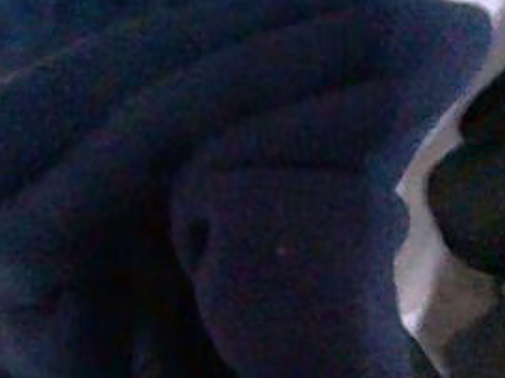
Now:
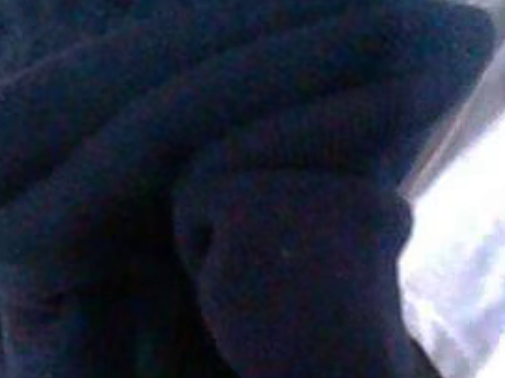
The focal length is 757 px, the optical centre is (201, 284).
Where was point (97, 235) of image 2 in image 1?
on the gripper
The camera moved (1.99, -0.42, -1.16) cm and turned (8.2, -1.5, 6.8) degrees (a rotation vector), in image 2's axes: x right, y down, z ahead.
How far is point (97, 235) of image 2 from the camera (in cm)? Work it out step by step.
Same point in image 1: it moves with the camera, so can't triangulate
Depth by eye ≈ 7.8 cm
